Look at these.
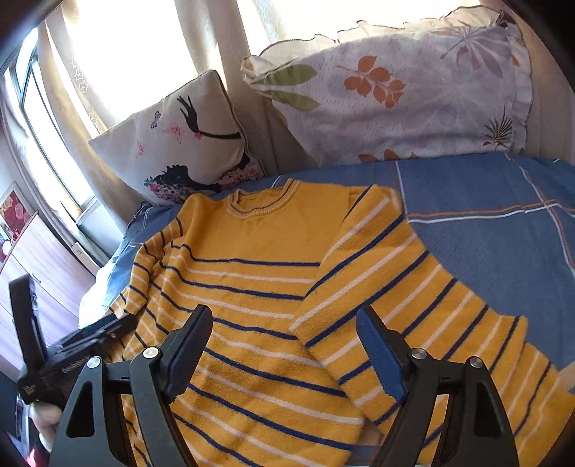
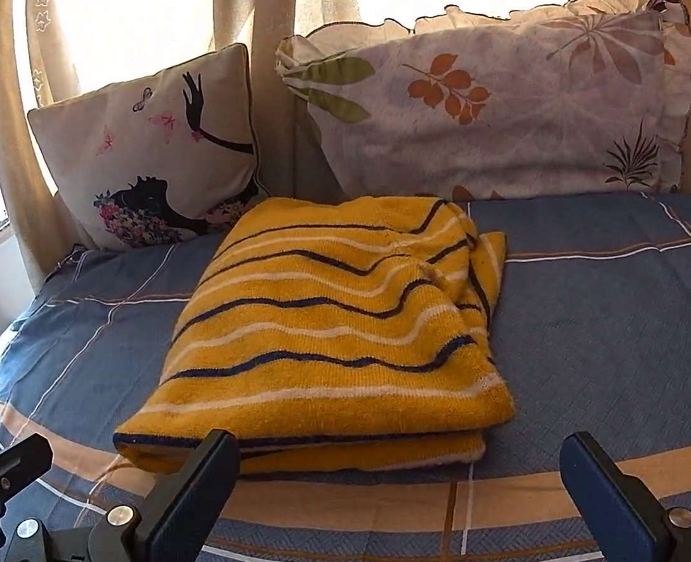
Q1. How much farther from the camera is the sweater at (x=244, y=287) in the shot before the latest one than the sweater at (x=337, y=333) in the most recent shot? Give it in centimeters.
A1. 5.4cm

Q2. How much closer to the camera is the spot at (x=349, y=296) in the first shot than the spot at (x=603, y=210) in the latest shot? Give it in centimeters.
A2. 16.6cm

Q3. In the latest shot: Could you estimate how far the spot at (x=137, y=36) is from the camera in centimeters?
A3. 45.3cm

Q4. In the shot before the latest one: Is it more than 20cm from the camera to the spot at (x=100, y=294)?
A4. Yes

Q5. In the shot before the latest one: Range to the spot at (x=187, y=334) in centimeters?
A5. 8.4cm

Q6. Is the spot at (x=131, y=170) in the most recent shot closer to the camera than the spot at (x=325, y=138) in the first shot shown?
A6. No

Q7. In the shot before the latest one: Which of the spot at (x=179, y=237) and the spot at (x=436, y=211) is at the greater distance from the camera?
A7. The spot at (x=179, y=237)

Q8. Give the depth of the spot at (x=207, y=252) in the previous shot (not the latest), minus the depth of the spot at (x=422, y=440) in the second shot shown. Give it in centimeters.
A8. 15.4cm

